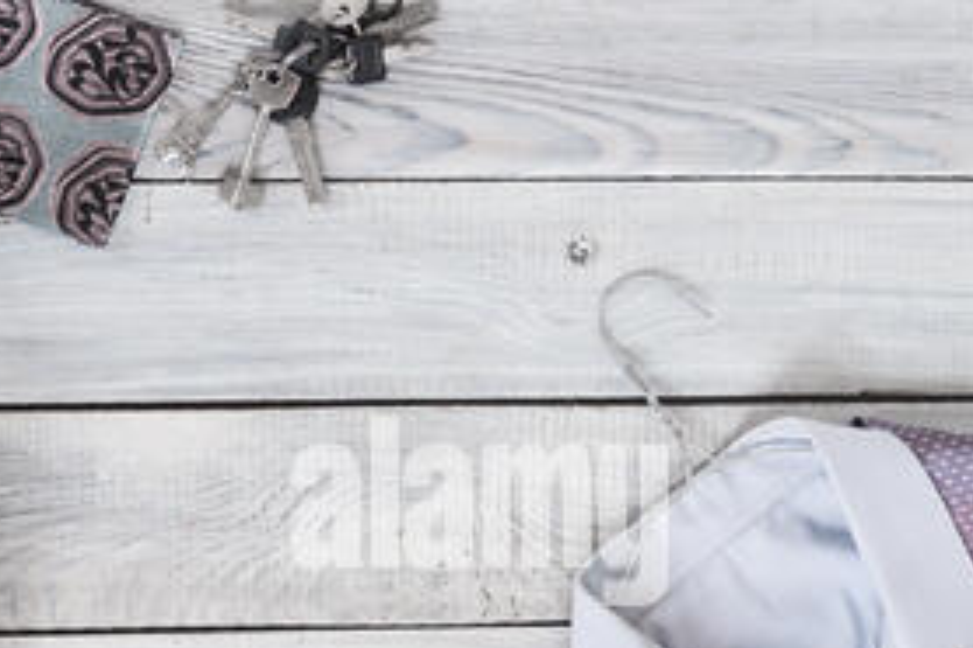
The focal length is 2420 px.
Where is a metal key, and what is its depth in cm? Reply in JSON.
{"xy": [264, 103], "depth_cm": 94.5}
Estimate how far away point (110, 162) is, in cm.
95.1
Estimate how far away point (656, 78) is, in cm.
96.9
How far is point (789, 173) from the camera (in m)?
0.970
